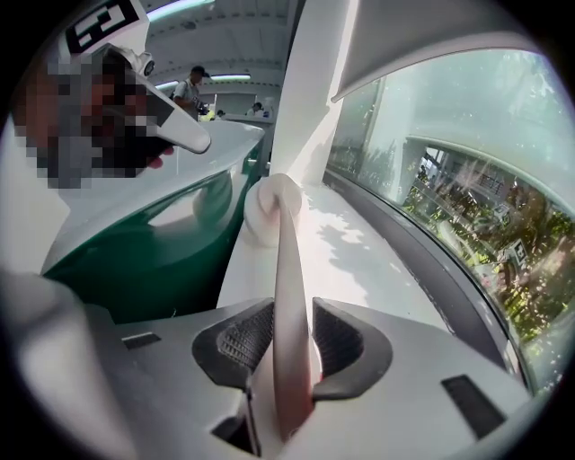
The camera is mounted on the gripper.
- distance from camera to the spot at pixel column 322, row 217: 29.1 cm
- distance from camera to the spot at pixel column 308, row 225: 25.3 cm
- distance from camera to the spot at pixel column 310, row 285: 14.3 cm
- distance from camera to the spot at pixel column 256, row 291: 12.7 cm
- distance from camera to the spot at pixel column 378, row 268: 18.1 cm
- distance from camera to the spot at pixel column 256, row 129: 79.9 cm
